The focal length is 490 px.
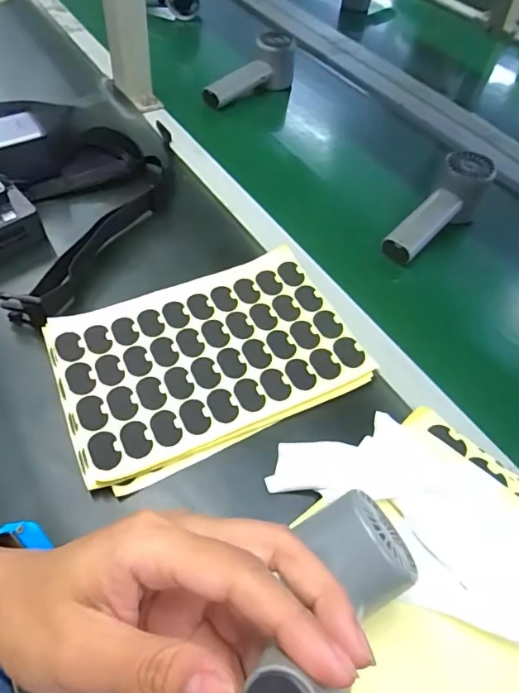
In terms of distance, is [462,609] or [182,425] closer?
[462,609]

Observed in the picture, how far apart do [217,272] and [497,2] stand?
95.0 cm

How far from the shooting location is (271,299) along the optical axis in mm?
429

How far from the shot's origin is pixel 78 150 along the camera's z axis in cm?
53.0

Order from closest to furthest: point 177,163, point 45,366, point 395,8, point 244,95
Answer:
point 45,366, point 177,163, point 244,95, point 395,8

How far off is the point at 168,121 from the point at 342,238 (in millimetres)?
352

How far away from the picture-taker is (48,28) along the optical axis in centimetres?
79.3

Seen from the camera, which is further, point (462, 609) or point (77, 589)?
point (462, 609)

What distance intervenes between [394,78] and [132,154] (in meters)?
0.465

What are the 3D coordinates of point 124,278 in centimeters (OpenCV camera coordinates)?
(-12.2, -6.2, 44.4)

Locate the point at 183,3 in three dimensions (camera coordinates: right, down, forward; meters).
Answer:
(-0.131, -0.594, 0.849)

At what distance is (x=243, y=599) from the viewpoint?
0.151m

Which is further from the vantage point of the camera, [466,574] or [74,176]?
[74,176]

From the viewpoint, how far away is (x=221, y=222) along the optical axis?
50.0 cm

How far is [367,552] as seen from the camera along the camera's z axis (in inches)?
9.64

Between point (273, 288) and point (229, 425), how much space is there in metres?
0.141

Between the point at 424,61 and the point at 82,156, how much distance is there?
788 millimetres

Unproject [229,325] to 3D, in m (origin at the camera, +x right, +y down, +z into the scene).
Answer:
(-0.025, -0.018, 0.410)

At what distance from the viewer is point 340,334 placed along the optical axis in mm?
401

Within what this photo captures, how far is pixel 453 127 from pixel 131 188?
47.5cm

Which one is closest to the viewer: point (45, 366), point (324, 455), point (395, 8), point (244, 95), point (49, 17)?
point (324, 455)

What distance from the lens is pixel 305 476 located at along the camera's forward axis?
1.093 ft

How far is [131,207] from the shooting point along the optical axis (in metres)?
0.481
